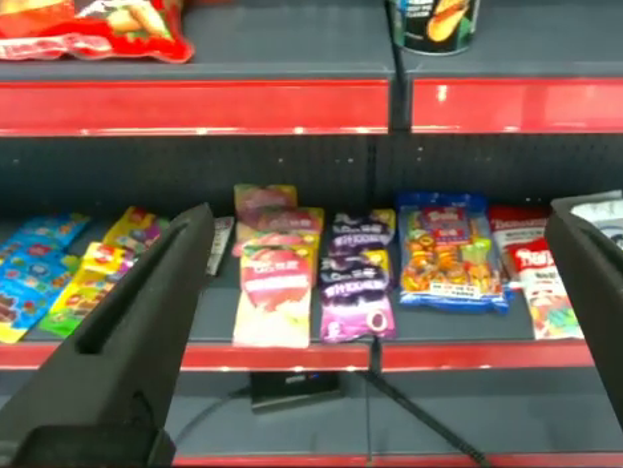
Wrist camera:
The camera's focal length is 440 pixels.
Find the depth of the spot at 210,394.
97.7 centimeters.
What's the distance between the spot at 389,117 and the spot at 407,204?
43.4 centimeters.
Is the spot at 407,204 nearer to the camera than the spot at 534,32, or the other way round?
The spot at 534,32.
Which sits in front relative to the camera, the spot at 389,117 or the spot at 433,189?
The spot at 389,117.
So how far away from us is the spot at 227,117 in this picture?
34.2 centimeters.
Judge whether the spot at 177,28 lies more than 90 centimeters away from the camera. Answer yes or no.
No.
